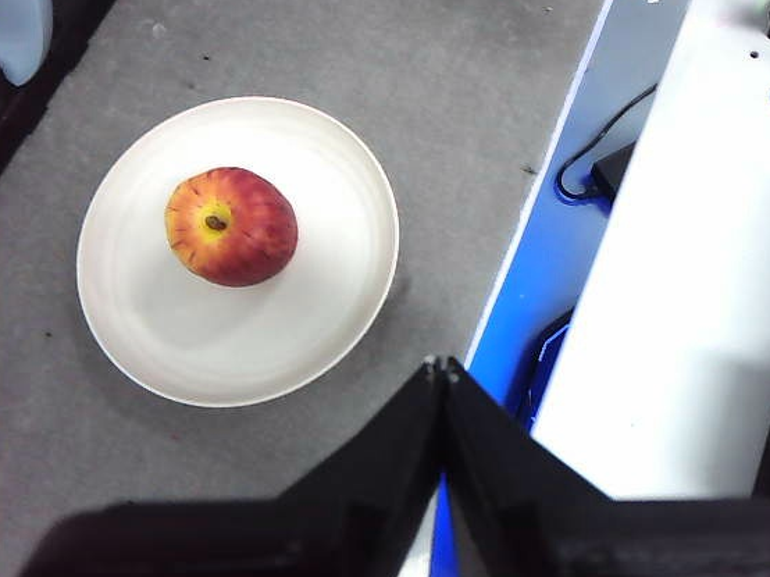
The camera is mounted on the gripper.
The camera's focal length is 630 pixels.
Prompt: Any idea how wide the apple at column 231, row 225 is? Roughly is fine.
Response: Width-wise, the apple at column 231, row 225 comes in at 0.07 metres.

